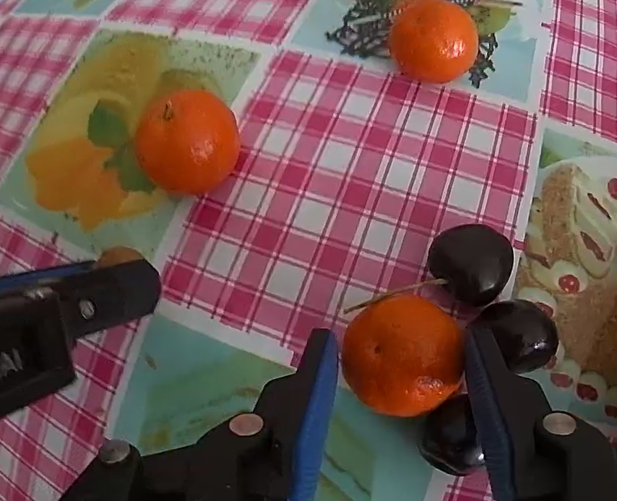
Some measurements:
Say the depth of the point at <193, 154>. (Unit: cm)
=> 14.9 centimetres
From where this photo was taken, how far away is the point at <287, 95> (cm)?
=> 18.4 centimetres
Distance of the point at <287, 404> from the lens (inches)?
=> 3.5 inches
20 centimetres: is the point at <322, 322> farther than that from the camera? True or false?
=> False
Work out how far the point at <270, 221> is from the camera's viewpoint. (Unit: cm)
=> 16.6 centimetres
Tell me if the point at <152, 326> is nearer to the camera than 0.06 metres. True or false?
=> False
